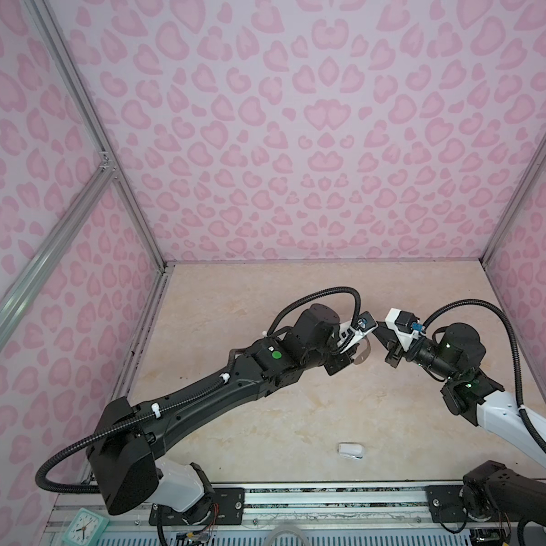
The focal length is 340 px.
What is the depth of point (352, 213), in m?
1.111
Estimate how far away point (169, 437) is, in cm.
43.7
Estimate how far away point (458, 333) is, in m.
0.599
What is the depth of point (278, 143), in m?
0.933
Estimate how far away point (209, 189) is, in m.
1.042
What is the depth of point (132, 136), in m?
0.910
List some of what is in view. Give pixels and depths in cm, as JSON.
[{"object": "small white plastic object", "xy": [347, 449], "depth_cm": 81.0}, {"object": "aluminium base rail", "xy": [518, 509], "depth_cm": 58.1}]
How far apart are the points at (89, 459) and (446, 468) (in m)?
0.750
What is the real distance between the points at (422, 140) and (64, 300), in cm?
99.6
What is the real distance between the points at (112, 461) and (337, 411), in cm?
56.8
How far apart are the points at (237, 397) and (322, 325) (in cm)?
17.4
